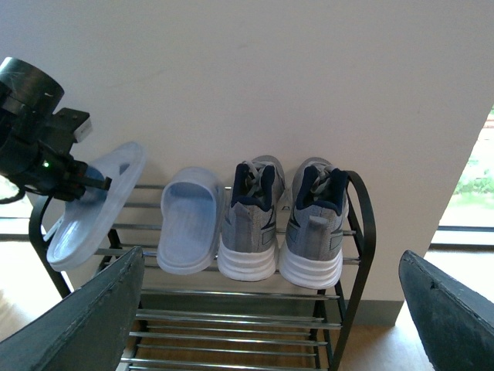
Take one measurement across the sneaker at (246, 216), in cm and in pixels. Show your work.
Real size ≈ 6.9 cm
Endpoints: (225, 214), (276, 220)
Size in the image = √((276 - 225)² + (220 - 214)²) = 51 px
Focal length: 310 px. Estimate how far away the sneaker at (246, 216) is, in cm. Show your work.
Depth = focal length · real size / size in the image = 310 · 6.9 / 51 = 41.9 cm
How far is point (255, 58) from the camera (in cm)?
48.2
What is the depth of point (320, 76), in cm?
49.1
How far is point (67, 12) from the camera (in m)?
0.464
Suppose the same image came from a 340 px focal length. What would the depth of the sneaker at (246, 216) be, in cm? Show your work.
Depth = focal length · real size / size in the image = 340 · 6.9 / 51 = 46.0 cm
